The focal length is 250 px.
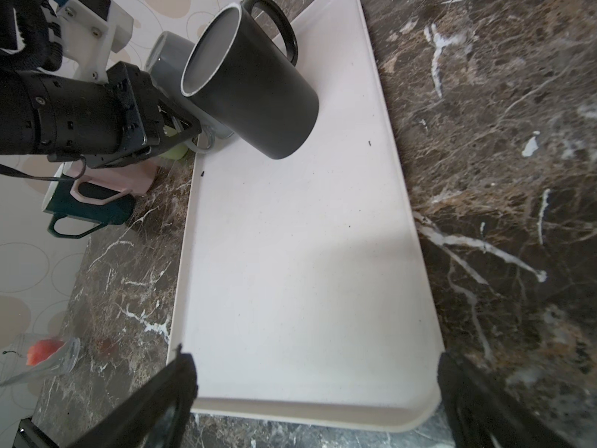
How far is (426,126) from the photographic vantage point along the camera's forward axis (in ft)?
0.564

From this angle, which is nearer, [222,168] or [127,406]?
[127,406]

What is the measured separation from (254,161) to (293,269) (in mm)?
139

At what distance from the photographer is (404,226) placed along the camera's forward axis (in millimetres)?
160

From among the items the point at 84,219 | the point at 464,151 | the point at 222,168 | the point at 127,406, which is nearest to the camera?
the point at 127,406

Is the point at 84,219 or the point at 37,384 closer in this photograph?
the point at 84,219

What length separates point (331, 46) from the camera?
0.860 feet

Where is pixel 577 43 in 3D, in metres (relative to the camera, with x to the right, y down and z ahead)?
(0.158, -0.096, 0.127)

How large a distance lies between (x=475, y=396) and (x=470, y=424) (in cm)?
1.5

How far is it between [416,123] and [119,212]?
0.532 meters

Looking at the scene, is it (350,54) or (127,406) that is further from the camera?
(350,54)

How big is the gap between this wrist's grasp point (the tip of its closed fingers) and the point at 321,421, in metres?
0.084

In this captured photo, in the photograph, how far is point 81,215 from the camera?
0.466 m

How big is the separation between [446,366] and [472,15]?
22.4cm

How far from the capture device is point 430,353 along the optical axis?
0.132 metres

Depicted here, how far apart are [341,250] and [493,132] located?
12.1cm

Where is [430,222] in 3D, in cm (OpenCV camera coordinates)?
(8.5, -0.1, 15.3)

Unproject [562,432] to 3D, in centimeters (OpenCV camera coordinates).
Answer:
(11.1, 8.2, 9.6)

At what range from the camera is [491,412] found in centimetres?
6.3

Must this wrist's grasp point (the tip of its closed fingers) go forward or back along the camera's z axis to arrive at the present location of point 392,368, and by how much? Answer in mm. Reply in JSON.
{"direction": "forward", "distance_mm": 48}

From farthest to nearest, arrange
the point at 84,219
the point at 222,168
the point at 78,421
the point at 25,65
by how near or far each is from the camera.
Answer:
1. the point at 84,219
2. the point at 78,421
3. the point at 222,168
4. the point at 25,65

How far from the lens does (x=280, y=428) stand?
0.185 metres

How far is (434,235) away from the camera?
0.490ft

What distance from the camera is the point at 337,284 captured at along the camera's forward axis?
0.182 metres

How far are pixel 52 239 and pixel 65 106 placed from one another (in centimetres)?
64.6

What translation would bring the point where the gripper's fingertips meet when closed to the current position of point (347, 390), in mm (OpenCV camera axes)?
(24, 49, 62)

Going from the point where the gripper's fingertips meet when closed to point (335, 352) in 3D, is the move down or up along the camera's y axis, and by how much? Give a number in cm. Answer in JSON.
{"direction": "down", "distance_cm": 3.2}
